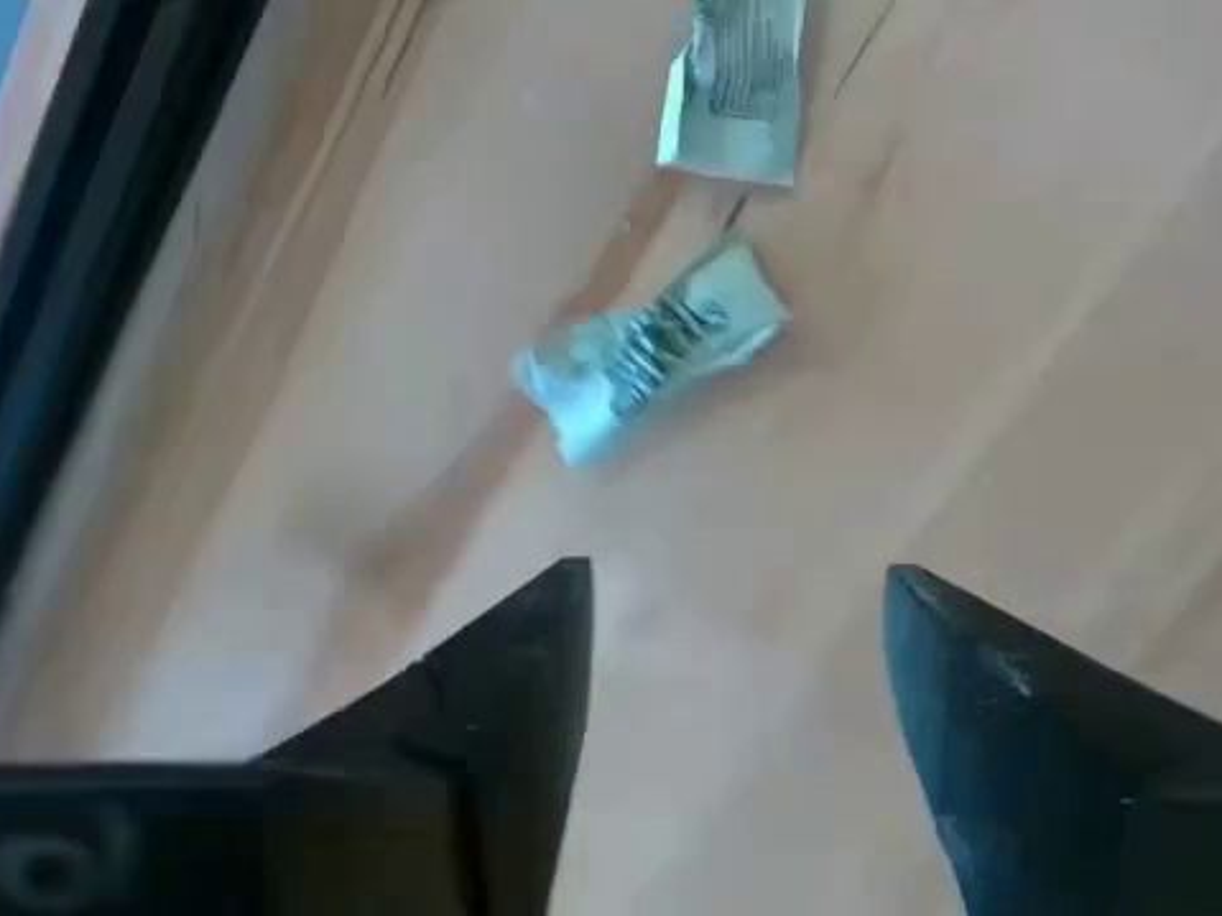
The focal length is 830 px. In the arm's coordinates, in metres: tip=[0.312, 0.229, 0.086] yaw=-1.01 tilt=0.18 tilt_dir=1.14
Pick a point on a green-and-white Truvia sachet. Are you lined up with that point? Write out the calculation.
Green-and-white Truvia sachet: pixel (730, 121)
Spot straight below the gripper: (758, 472)
Offset right in the image ≈ -0.007 m
Offset up in the image ≈ 0.078 m
Image right, in the arm's axes = (cos(yaw), sin(yaw)) = (cos(-1.01), sin(-1.01)) = (0.532, -0.847)
Image up, in the arm's axes = (-sin(yaw), cos(yaw)) = (0.847, 0.532)
Move = offset right × image right + offset up × image up = -0.007 × (0.532, -0.847) + 0.078 × (0.847, 0.532) = (0.062, 0.047) m
Goal = tip + move = (0.312, 0.229) + (0.062, 0.047) = (0.374, 0.276) m
Distance to move = √(0.062² + 0.047²) = 0.078 m
Lined up (within 0.02 m)? 0.078 ≥ 0.02, so no
